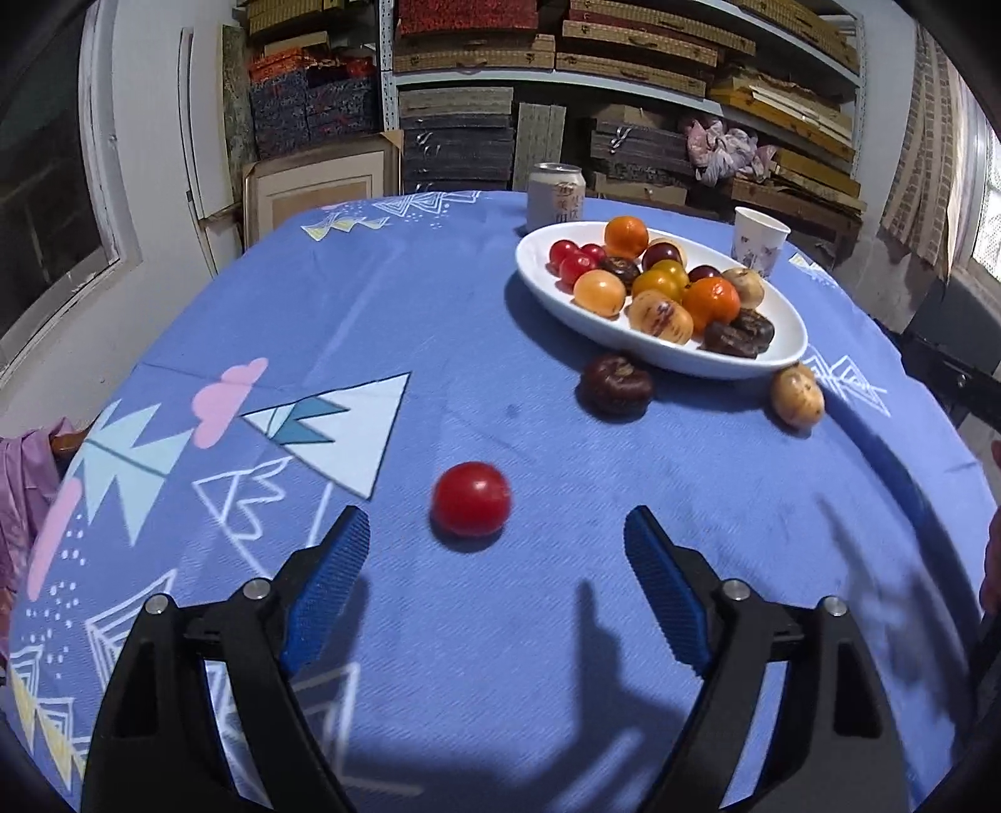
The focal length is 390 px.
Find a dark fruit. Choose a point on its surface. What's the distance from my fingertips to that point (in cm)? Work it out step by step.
Where the fingertips would meet: at (493, 512), depth ~ 13.1 cm
Dark fruit: at (617, 386), depth ~ 20.0 cm
Ahead = object depth - fingertip depth = 20.0 - 13.1 = 6.9 cm
Right of the fingertips ~ 6.6 cm
Down from the fingertips ~ -4.9 cm
Distance = sqrt(ahead**2 + right**2 + down**2) = sqrt(6.9**2 + 6.6**2 + (-4.9)**2) = 10.7 cm
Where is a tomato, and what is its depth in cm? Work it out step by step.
Pixel: (470, 498)
Edges: (431, 500), (511, 500)
Span in the image = 511 - 431 = 80 px
Actual span ~ 3.2 cm
Depth = focal length * actual span / span in the image = 390 * 3.2 / 80 = 15.6 cm
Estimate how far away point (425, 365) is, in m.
0.24
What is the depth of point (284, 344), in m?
0.26
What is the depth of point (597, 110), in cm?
102.0
